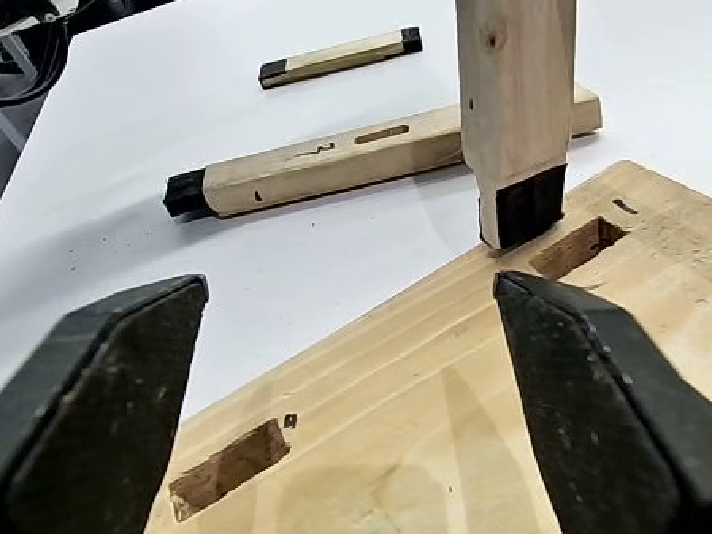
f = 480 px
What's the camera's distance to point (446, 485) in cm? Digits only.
13.2
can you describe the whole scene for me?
a flat wooden board with rectangular slots cut into it sits in front of the camera, with two dark gripper fingers on either side. an upright wooden piece with a black-wrapped end is near one of the slots. two more wooden bars with black ends lie behind it on a white surface.
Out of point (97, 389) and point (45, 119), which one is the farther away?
point (45, 119)
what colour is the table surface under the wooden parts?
it's white.
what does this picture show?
it shows a gripper's view of wooden parts with black-covered ends and a slotted wooden board, looking like something being put together.
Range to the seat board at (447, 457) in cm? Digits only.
13.8
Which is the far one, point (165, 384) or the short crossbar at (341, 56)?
short crossbar at (341, 56)
